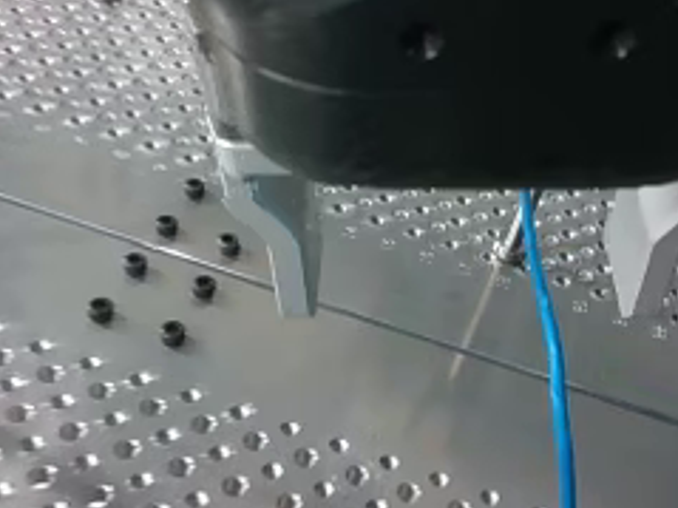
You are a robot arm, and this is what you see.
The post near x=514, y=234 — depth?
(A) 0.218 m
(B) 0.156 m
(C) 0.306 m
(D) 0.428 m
D
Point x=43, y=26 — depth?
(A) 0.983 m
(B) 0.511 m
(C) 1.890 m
B
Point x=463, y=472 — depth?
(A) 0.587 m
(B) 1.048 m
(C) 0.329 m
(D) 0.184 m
C
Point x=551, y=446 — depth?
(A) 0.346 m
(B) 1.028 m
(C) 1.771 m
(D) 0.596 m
A
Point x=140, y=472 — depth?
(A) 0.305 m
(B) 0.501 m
A
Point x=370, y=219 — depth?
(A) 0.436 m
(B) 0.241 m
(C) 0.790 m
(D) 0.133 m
A
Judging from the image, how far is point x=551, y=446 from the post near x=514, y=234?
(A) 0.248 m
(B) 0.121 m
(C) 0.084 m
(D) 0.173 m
B
